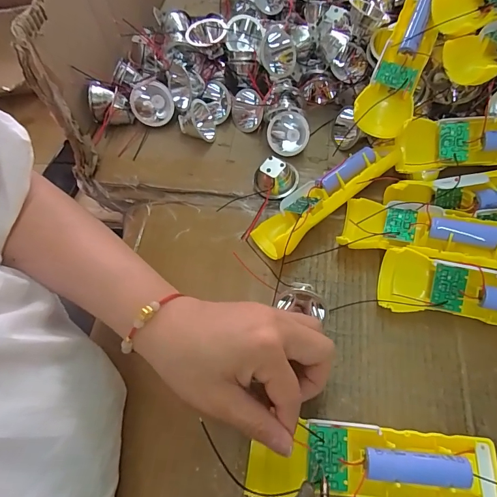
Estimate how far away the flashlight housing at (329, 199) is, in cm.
34.0
